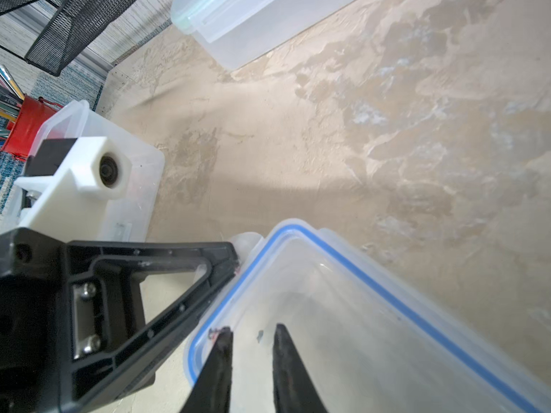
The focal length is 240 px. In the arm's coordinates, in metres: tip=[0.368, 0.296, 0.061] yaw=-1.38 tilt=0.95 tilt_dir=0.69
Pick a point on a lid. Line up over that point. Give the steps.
Lid: pixel (395, 363)
Where the gripper would land: (315, 328)
Offset right in the picture ≈ 0.040 m
Offset up in the picture ≈ -0.012 m
Picture right, in the arm's axes = (cos(yaw), sin(yaw)) = (cos(-1.38), sin(-1.38)) = (0.190, -0.982)
Picture up, in the arm's axes = (-sin(yaw), cos(yaw)) = (0.982, 0.190)
Move = offset right · picture right + offset up · picture up = 0.040 · (0.190, -0.982) + (-0.012) · (0.982, 0.190) = (-0.004, -0.042) m
Goal = tip + move = (0.368, 0.296) + (-0.004, -0.042) = (0.364, 0.254) m
Distance to move = √((-0.004)² + (-0.042)²) = 0.042 m
Lined up before the move (within 0.02 m)? 0.042 ≥ 0.02, so no
